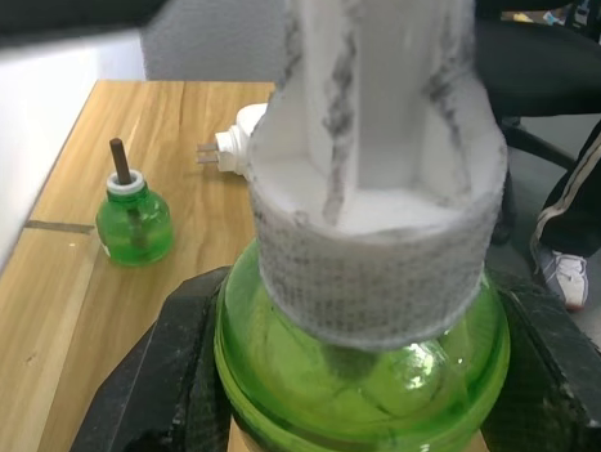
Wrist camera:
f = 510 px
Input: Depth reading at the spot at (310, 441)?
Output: Looks like 61 mm.
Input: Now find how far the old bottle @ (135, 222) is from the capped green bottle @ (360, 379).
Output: Around 268 mm, point to point.
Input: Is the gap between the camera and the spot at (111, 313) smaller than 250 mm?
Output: No
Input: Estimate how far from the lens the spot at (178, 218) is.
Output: 372 mm, roughly.
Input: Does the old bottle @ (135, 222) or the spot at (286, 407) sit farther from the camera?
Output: Probably the old bottle @ (135, 222).
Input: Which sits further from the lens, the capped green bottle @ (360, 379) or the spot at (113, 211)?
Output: The spot at (113, 211), it's more distant.
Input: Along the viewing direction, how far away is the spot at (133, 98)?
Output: Maybe 490 mm.
